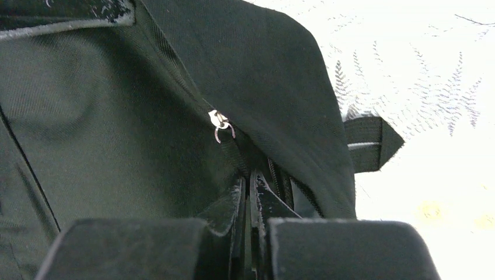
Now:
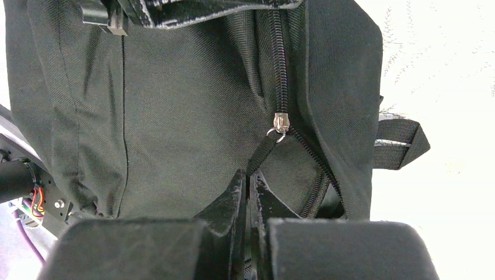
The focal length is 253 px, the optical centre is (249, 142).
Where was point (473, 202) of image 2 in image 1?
[457, 241]
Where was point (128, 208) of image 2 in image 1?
out of view
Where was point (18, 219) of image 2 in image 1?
out of view
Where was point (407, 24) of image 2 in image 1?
[358, 75]
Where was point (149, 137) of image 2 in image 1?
hidden
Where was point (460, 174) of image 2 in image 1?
[440, 215]
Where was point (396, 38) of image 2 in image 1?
[350, 89]
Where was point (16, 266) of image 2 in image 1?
out of view
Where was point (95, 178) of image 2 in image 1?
out of view
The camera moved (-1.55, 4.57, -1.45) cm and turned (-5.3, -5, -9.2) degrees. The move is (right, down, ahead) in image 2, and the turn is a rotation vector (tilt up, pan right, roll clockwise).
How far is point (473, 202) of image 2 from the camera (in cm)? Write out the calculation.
In image 1: (457, 241)
Lens distortion: small
Without the rotation = (457, 241) rotated by (5.3, 5, 9.2) degrees = (470, 256)
Parallax in y = 256 - 202 = 54 px
Pixels from centre = 256 - 142 = 114 px
Depth = (focal length * move down - pixels from centre * move ahead) / parallax = (253 * 4.57 - 114 * (-1.45)) / 54 = (1156.21 - (-165.3)) / 54 = 1321.51 / 54 = 24.5 cm
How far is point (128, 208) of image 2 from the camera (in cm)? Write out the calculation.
In image 1: out of view, so can't triangulate
Depth by eye ≈ 23.3 cm
